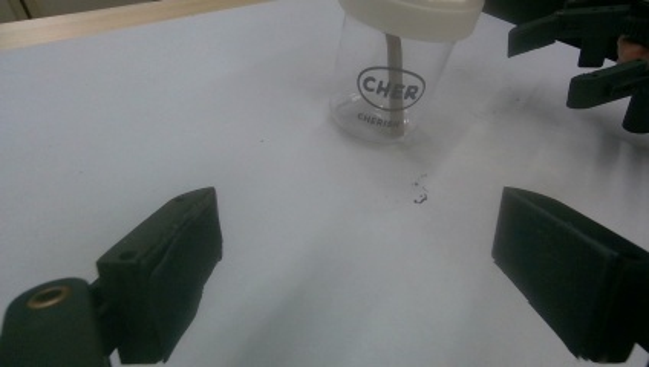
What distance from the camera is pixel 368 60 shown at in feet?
0.654

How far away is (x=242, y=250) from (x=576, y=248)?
0.473 feet

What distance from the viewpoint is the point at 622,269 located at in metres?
0.060

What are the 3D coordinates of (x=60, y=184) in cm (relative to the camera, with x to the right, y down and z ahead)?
(-14.9, 0.0, 18.5)

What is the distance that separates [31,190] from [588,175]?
15.03 inches

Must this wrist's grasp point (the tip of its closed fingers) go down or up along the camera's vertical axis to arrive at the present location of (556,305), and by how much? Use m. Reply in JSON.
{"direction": "down", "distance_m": 0.019}

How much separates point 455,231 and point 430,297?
0.166 ft

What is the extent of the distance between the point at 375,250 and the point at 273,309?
0.065 metres

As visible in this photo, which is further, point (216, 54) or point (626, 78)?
point (216, 54)

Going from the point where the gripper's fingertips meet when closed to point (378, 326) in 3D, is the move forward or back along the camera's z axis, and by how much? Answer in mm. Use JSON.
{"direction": "forward", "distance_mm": 44}

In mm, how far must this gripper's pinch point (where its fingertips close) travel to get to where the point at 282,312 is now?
73

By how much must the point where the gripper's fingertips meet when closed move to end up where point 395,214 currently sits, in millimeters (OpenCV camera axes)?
(34, 12, 93)

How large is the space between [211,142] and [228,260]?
0.303 ft

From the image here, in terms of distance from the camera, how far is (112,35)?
0.977 feet

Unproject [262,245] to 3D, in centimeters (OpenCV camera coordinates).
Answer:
(-3.3, 3.3, 17.8)

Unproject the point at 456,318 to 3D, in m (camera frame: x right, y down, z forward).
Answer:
(0.066, 0.068, 0.165)

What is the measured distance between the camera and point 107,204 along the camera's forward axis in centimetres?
18.1

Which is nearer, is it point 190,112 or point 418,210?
point 418,210

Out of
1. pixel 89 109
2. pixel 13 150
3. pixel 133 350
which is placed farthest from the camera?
pixel 89 109

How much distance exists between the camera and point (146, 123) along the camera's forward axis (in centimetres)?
22.9

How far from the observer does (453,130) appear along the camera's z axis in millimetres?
278

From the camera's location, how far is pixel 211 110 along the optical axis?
9.77 inches

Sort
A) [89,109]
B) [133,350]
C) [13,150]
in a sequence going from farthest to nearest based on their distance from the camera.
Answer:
[89,109] → [13,150] → [133,350]

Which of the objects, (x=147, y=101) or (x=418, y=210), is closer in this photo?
(x=418, y=210)

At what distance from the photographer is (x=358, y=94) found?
0.217 m

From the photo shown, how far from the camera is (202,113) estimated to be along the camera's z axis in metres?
0.245

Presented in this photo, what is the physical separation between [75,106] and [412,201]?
0.790ft
